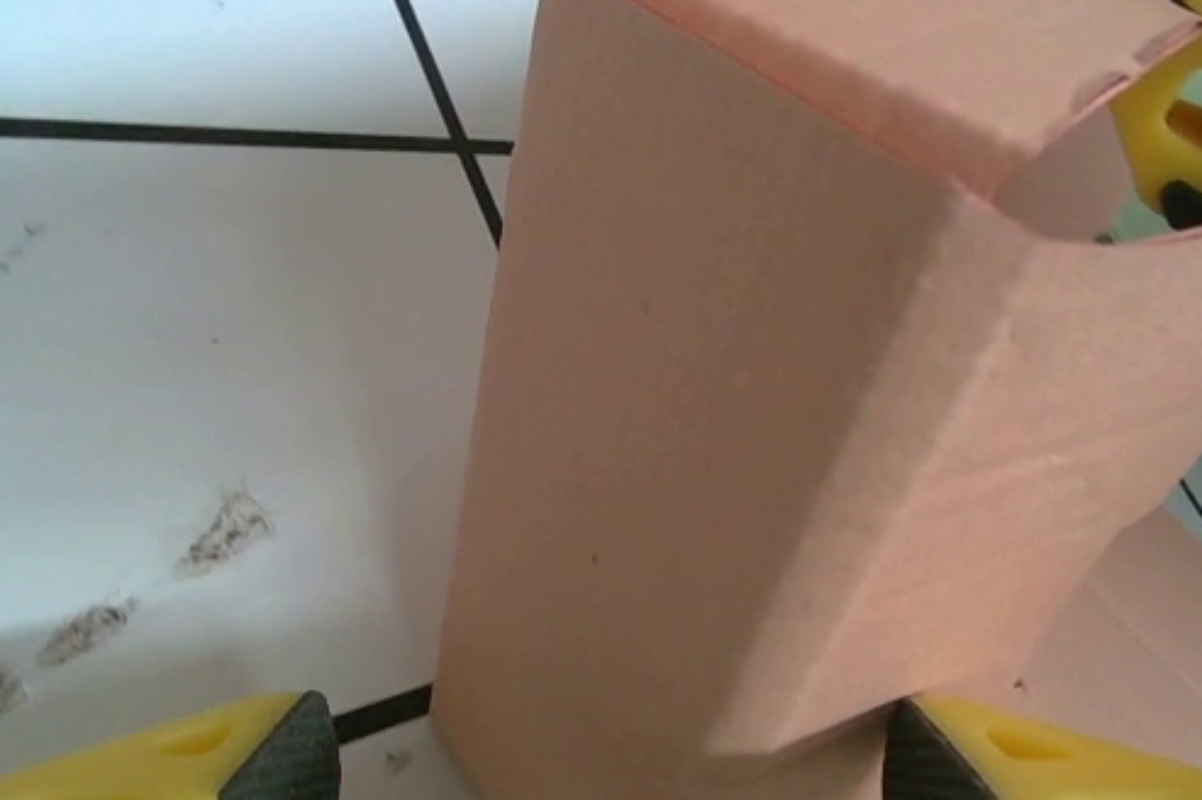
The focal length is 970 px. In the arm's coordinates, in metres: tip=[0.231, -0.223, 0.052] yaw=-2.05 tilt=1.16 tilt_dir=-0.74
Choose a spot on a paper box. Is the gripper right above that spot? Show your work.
Paper box: at (830, 393)
Spot straight below the gripper: (609, 739)
Gap right in the image ≈ -0.009 m, ignoring height (the point only appears right of the landing spot because of the viewpoint)
Gap up in the image ≈ 0.011 m
Image right, in the arm's axes = (cos(yaw), sin(yaw)) = (cos(-2.05), sin(-2.05)) = (-0.461, -0.887)
Image up, in the arm's axes = (-sin(yaw), cos(yaw)) = (0.887, -0.461)
Move = gap right · image right + gap up · image up = -0.009 · (-0.461, -0.887) + 0.011 · (0.887, -0.461) = (0.014, 0.003) m
Goal = tip + move = (0.231, -0.223) + (0.014, 0.003) = (0.245, -0.220) m
Length of the move = √(0.014² + 0.003²) = 0.014 m
Lined up (within 0.02 m)? 0.014 < 0.02, so yes
